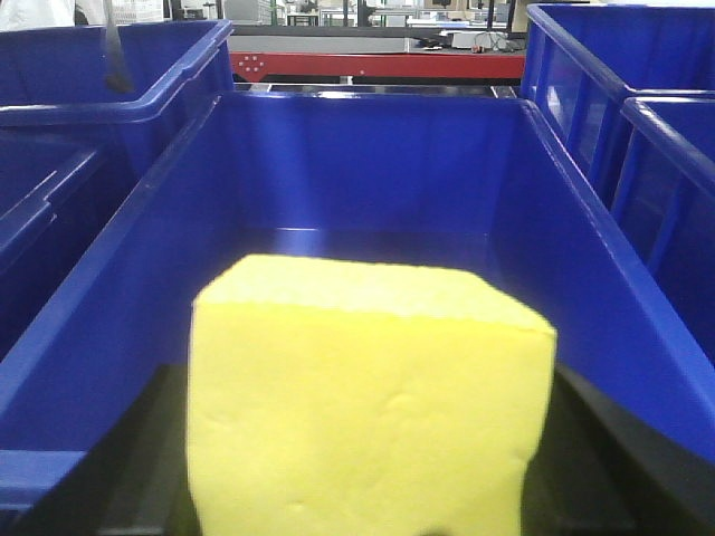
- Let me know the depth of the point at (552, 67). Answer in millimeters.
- 867 mm or so.
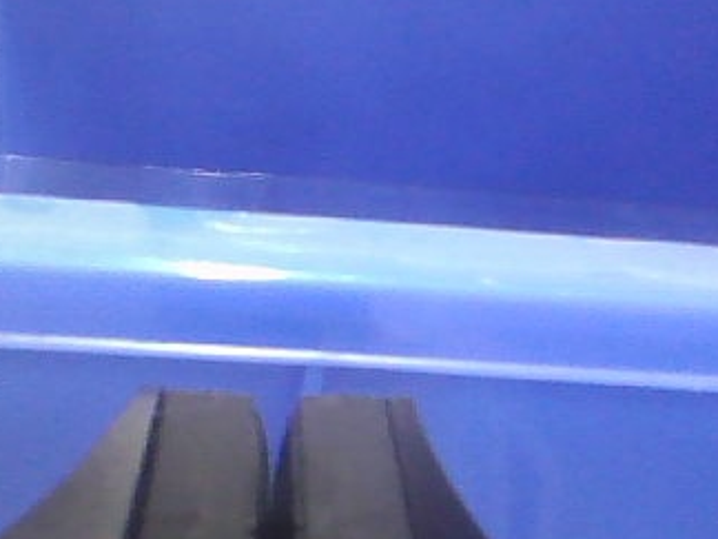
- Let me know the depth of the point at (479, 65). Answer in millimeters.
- 490 mm or so.
